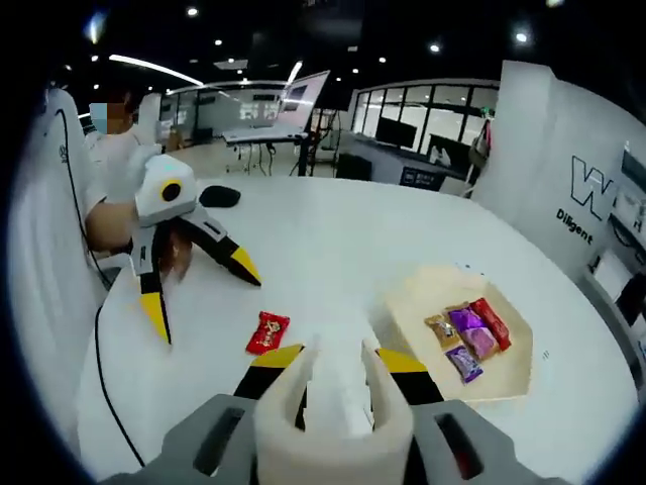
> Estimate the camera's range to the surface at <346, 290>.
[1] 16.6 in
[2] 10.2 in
[2]
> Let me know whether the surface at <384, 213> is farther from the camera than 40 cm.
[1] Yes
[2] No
[1]
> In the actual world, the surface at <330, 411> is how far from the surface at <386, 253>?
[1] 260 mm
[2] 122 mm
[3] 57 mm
[1]
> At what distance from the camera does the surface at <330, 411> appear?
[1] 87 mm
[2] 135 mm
[2]
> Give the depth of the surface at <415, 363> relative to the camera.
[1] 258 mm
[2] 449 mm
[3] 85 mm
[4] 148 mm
[3]
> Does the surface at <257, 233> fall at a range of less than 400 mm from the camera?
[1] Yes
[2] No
[1]
